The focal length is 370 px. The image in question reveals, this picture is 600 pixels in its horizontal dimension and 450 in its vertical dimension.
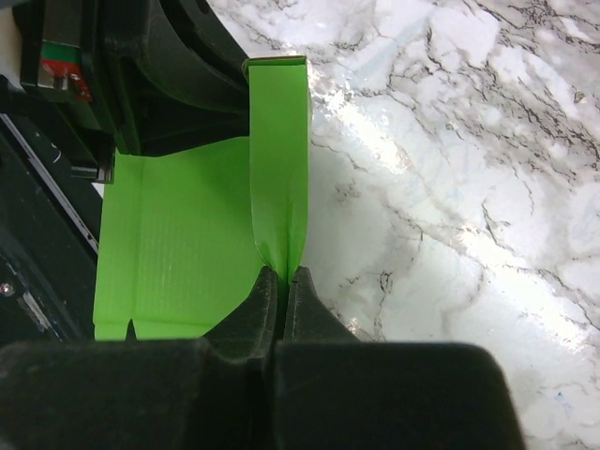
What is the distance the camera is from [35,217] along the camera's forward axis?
295mm

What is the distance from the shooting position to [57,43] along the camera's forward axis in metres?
0.084

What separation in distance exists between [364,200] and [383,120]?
0.051 m

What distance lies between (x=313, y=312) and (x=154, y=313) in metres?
0.141

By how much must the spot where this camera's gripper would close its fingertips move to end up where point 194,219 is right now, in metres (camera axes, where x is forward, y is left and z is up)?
(0.053, 0.053, 0.024)

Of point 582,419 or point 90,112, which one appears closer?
point 90,112

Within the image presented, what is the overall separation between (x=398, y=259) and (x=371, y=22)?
5.95 inches

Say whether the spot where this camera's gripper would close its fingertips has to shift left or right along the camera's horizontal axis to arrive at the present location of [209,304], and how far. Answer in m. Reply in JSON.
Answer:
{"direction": "left", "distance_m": 0.045}

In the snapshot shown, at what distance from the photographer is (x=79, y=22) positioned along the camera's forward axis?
0.085 metres

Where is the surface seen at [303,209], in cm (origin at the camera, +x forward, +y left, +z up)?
(13.9, 0.0, 0.7)

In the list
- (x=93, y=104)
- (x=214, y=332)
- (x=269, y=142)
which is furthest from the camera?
(x=269, y=142)

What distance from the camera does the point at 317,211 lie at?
24.1 cm

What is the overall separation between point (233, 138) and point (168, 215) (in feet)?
0.191

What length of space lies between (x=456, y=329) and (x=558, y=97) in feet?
0.480

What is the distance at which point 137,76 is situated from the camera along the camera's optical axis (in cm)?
11.7

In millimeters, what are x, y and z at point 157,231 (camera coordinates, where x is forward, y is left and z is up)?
(205, 81, -2)

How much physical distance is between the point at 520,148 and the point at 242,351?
0.210 m

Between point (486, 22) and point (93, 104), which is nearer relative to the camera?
point (93, 104)

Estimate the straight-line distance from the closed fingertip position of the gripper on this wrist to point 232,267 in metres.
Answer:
0.060

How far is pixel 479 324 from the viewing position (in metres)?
0.218

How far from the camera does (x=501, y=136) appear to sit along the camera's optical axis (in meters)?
0.215

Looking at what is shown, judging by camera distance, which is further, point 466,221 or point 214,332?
point 466,221

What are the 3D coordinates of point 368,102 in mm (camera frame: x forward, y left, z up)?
(233, -42, 79)

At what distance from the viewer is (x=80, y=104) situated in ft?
0.351

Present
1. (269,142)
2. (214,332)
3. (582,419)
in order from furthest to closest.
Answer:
1. (582,419)
2. (269,142)
3. (214,332)

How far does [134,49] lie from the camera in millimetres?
92

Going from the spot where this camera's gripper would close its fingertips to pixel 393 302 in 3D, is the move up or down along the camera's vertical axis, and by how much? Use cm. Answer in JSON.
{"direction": "down", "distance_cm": 2.7}
